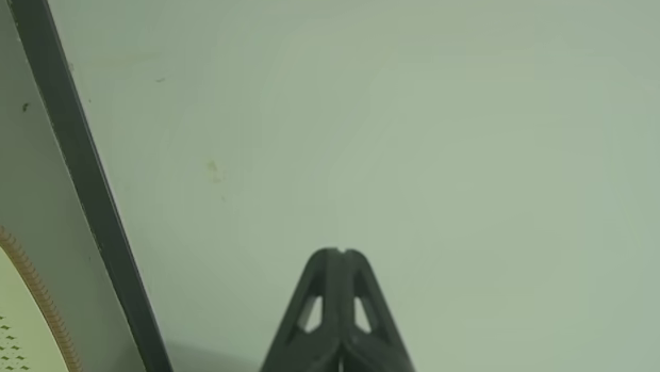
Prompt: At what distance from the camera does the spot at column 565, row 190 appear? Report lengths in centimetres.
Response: 54.4 centimeters

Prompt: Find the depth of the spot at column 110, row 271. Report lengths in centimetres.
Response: 71.3 centimeters

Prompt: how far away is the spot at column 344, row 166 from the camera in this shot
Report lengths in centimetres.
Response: 59.3 centimeters

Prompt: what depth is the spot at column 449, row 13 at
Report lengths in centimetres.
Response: 51.8 centimeters

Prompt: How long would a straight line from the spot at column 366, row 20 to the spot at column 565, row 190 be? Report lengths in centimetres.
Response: 27.1 centimeters

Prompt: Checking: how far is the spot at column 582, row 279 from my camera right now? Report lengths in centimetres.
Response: 57.6 centimeters

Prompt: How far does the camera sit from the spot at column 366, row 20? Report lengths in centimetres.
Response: 54.1 centimeters

